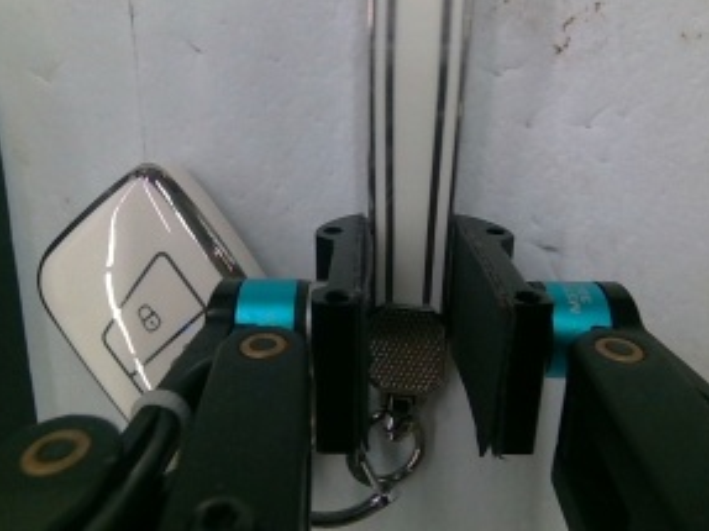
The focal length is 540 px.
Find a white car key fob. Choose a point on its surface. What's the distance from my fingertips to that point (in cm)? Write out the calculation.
Where the fingertips would meet: pixel (404, 270), depth ~ 11.4 cm
White car key fob: pixel (137, 263), depth ~ 10.4 cm
Ahead = object depth - fingertip depth = 10.4 - 11.4 = -1.0 cm
Right of the fingertips ~ -5.3 cm
Down from the fingertips ~ -0.2 cm
Total distance = sqrt(ahead**2 + right**2 + down**2) = sqrt((-1.0)**2 + (-5.3)**2 + (-0.2)**2) = 5.4 cm
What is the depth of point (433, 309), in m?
0.090
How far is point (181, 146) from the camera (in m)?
0.117
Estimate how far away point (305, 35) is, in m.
0.110
